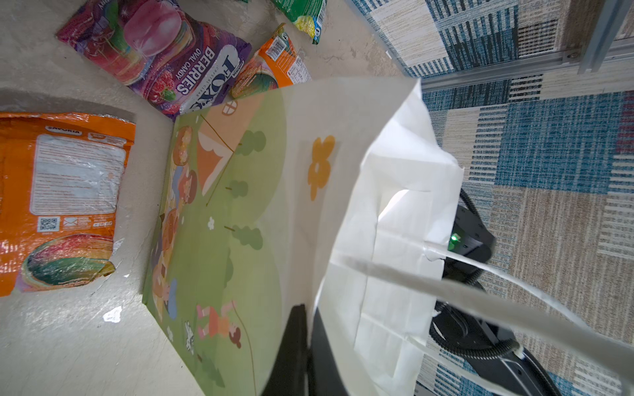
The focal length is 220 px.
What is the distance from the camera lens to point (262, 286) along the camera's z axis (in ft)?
0.39

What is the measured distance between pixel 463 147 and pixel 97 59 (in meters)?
0.83

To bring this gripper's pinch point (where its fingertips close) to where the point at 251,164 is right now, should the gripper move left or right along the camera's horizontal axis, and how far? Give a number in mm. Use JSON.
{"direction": "left", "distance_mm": 33}

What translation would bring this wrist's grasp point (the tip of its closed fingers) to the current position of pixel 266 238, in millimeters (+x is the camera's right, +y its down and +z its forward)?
(-20, -27, 29)

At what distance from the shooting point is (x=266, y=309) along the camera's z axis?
116 millimetres

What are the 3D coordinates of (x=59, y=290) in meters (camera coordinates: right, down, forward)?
(-0.240, 0.091, 0.216)

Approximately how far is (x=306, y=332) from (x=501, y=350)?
0.34 meters

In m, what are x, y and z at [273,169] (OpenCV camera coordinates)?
(-0.018, -0.011, 0.125)

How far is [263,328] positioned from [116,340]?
0.839 feet

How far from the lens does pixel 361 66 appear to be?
1.703 feet

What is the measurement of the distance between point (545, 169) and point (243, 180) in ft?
2.51

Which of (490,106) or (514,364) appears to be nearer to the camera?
(514,364)

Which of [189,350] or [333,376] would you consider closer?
[333,376]

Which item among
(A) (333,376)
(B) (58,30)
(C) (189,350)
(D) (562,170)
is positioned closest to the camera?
(A) (333,376)

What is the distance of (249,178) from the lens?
0.14 meters

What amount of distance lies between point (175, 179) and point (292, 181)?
0.18 meters

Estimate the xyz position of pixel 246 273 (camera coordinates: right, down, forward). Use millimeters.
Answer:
(-34, 45, 130)

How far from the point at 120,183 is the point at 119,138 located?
1.87 inches

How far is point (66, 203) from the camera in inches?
7.47

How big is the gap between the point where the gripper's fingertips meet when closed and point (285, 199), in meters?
0.05

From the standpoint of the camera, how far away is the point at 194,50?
0.727 feet

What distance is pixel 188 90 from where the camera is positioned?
0.24 metres

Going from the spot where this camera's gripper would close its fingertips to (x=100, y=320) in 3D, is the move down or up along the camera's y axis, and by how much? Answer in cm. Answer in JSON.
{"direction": "down", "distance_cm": 8.2}

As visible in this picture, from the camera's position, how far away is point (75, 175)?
193 mm

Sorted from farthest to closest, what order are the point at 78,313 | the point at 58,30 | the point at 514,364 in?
the point at 514,364 → the point at 78,313 → the point at 58,30

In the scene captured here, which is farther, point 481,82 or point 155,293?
point 481,82

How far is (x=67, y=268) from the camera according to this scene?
0.20 meters
